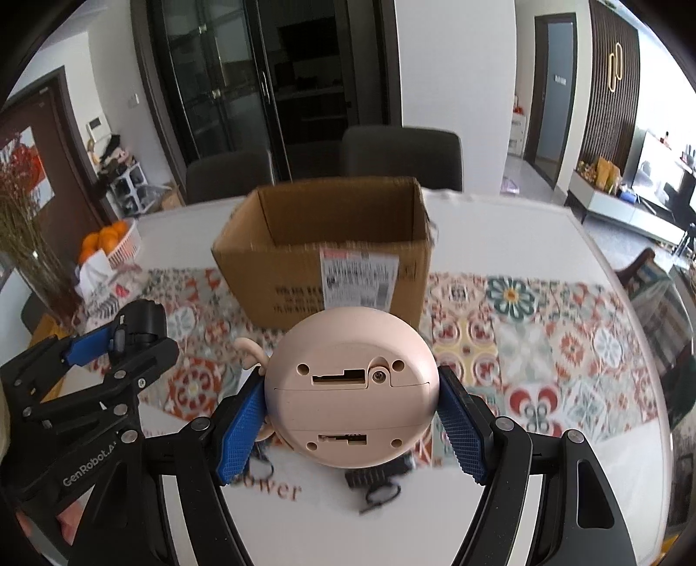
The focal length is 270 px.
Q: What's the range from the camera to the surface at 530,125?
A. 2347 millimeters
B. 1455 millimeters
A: A
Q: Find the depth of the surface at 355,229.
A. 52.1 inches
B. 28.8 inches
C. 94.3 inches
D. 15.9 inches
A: D
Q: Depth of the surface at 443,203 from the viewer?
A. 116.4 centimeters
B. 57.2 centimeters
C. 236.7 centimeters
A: B
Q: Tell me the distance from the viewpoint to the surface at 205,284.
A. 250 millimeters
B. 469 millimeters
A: B
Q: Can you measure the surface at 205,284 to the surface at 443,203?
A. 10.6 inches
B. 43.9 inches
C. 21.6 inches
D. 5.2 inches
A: C
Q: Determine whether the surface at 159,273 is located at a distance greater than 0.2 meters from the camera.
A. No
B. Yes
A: B
